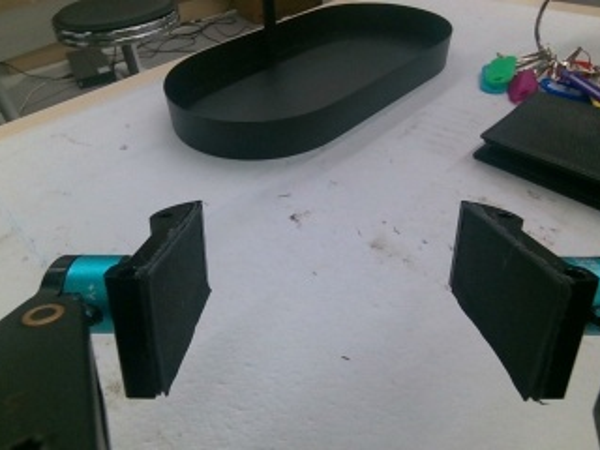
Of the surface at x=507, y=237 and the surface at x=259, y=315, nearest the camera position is the surface at x=507, y=237.
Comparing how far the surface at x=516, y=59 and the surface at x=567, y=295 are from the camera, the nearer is the surface at x=567, y=295.
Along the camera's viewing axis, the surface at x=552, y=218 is 23.1 centimetres out.
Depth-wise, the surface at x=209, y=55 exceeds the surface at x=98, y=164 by 7.0 centimetres.
